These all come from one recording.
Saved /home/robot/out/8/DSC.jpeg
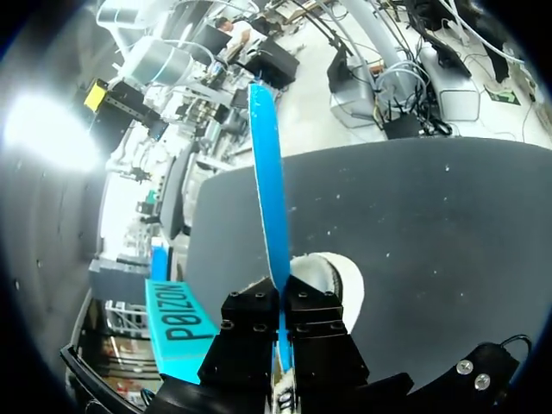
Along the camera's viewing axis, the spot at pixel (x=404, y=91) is 59.5 cm out.
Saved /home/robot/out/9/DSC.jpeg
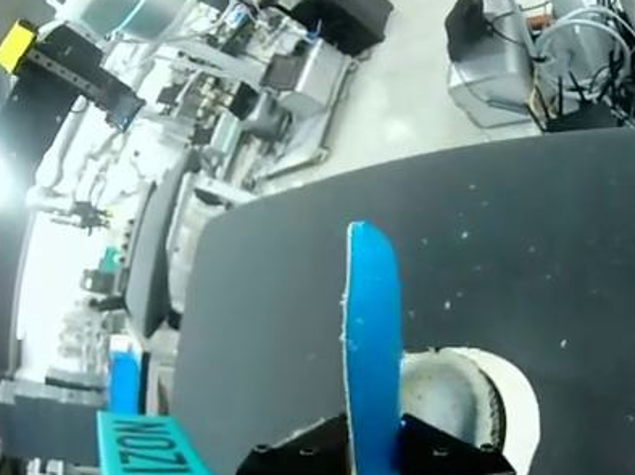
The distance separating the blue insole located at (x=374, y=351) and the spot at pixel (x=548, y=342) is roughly 10.0 cm.
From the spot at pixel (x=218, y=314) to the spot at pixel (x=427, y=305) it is 34.0 cm.
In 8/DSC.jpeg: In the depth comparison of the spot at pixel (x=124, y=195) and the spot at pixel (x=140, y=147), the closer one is the spot at pixel (x=140, y=147).
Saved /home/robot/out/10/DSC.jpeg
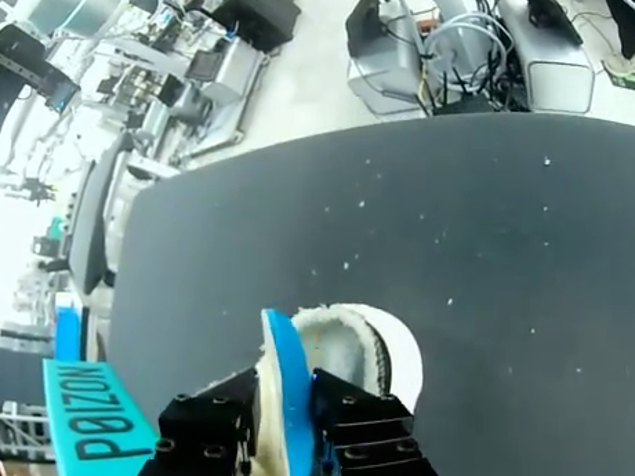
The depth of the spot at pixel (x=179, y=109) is 180.2 cm.
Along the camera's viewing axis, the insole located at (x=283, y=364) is 9.8 cm out.
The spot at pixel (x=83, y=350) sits 92.4 cm from the camera.
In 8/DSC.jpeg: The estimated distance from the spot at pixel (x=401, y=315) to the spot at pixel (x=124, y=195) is 534.7 cm.
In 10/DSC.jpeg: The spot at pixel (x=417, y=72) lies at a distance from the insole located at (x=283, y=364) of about 91.1 cm.
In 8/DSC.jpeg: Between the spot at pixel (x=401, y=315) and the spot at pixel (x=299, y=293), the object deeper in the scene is the spot at pixel (x=401, y=315).
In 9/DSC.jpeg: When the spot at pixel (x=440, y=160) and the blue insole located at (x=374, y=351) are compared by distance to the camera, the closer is the blue insole located at (x=374, y=351).
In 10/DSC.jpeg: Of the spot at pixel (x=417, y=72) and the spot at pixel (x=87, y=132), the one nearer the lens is the spot at pixel (x=417, y=72).
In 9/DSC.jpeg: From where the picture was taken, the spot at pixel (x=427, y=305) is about 19.4 cm away.
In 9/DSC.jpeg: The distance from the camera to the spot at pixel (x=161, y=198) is 149.8 cm.
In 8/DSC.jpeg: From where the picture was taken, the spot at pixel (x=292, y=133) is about 144.3 cm away.
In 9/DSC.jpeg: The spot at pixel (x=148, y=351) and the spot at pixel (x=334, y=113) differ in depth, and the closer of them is the spot at pixel (x=148, y=351).
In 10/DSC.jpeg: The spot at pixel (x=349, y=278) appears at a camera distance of 18.7 cm.
